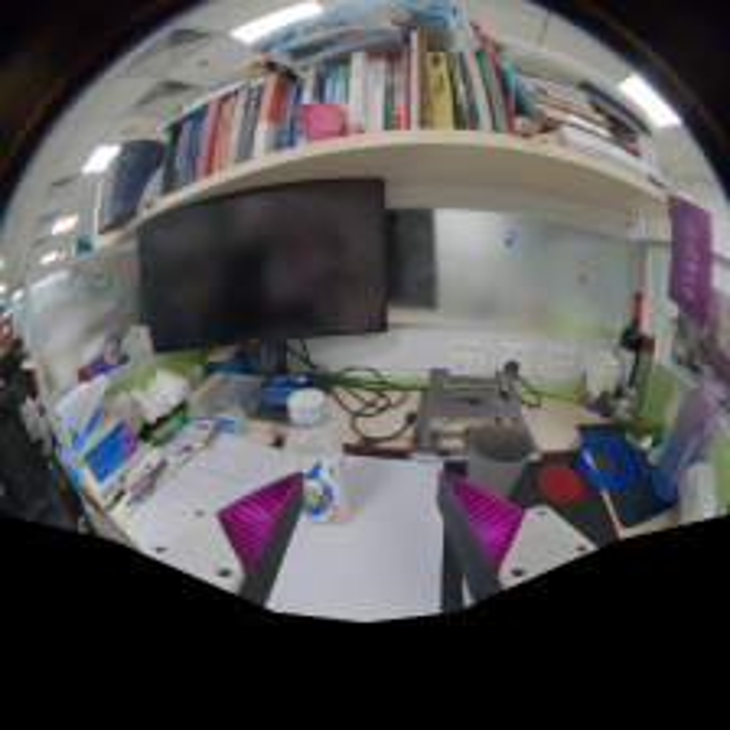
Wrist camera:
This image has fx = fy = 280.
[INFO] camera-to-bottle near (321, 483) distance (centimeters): 28.4
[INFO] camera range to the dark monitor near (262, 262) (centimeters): 50.9
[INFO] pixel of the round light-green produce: Round light-green produce not found
